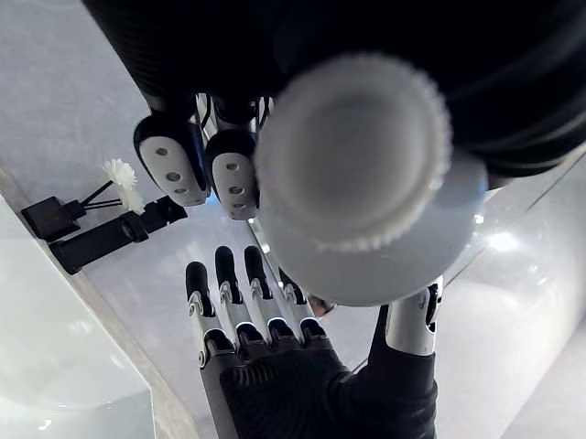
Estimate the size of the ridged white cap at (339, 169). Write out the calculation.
Real size ~ 4.1 cm
Opposite edges: (298, 232), (409, 66)
Size in pixels = sqrt((409 - 298)**2 + (232 - 66)**2) = 200 px
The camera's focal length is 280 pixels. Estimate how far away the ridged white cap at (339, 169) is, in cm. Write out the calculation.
Distance = focal length * real size / size in pixels = 280 * 4.1 / 200 = 5.7 cm
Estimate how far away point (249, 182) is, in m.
0.11
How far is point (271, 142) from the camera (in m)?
0.06
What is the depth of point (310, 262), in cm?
7.6
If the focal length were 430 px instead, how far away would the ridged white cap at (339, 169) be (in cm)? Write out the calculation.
Distance = focal length * real size / size in pixels = 430 * 4.1 / 200 = 8.8 cm
